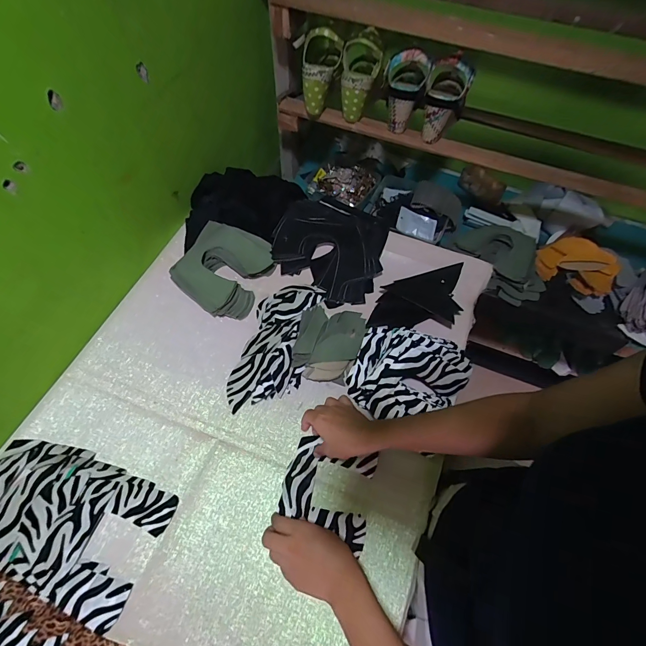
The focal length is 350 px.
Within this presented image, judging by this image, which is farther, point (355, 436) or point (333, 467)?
point (333, 467)

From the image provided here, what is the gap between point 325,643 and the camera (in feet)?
1.395

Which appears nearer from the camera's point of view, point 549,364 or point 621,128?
point 621,128

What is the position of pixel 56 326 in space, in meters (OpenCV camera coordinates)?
(-0.394, 0.006, 0.515)

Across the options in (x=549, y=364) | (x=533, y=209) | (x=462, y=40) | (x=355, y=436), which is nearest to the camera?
(x=355, y=436)

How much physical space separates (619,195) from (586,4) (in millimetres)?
352

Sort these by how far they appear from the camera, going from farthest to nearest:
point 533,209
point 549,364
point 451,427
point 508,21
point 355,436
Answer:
point 549,364 → point 533,209 → point 508,21 → point 355,436 → point 451,427

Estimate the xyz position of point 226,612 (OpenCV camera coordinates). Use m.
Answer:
(-0.119, 0.358, 0.432)

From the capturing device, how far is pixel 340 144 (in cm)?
109.8

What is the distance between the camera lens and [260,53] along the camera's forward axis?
0.783m

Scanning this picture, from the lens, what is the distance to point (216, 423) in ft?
1.777

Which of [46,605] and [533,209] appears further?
[533,209]

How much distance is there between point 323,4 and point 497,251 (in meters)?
0.649

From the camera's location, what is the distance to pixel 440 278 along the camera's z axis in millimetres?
695

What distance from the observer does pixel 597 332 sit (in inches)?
32.61

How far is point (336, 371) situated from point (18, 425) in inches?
19.23

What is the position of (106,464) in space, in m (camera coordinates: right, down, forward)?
(-0.311, 0.204, 0.502)

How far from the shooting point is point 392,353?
1.860 ft

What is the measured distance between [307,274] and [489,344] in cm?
83.5

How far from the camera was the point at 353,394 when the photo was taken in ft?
1.878

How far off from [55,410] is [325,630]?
0.492 meters

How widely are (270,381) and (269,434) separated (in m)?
0.081

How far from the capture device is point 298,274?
687mm
